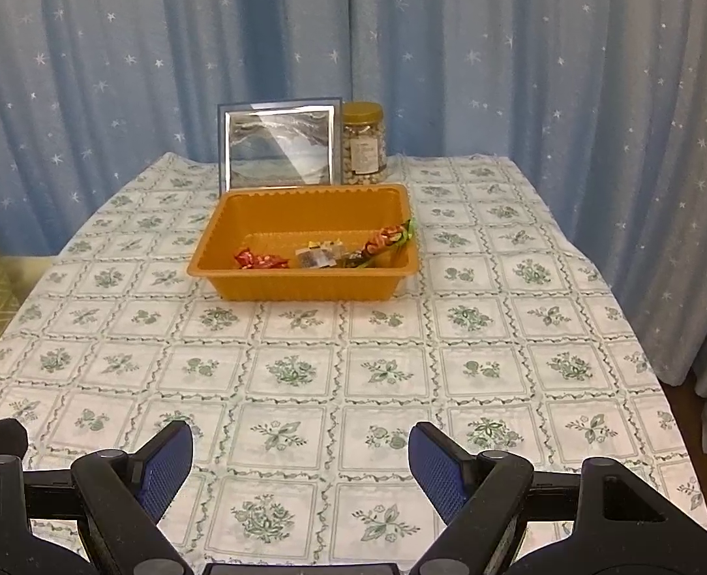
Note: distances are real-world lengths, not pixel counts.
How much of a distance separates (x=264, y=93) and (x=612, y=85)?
79.0cm

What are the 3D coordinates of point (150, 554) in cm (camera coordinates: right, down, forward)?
(-2.7, 3.7, 5.6)

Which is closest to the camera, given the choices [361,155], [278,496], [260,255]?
[278,496]

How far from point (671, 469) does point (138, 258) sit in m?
0.746

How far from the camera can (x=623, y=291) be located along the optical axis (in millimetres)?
1317

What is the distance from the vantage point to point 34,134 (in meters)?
0.990

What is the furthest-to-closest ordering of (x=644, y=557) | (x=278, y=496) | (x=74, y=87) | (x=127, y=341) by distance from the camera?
(x=74, y=87), (x=127, y=341), (x=278, y=496), (x=644, y=557)

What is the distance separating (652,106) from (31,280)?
154.0 cm

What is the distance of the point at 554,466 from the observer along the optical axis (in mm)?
389

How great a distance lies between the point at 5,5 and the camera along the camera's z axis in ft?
2.535

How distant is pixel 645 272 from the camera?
1.283 m

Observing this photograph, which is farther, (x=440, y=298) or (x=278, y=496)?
(x=440, y=298)

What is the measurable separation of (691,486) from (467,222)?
0.512 meters

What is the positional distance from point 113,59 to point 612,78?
1.111 meters

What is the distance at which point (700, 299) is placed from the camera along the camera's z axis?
1211 millimetres

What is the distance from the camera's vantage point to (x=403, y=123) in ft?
3.401

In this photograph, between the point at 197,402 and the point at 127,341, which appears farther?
the point at 127,341

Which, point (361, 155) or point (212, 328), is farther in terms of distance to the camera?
point (361, 155)

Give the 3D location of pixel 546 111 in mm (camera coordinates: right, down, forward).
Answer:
(451, -406, 1015)

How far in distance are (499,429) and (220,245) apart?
0.425 meters

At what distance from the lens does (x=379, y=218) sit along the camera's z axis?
28.21 inches

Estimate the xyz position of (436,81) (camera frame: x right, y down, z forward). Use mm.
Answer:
(185, -443, 978)

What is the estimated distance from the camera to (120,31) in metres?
0.869
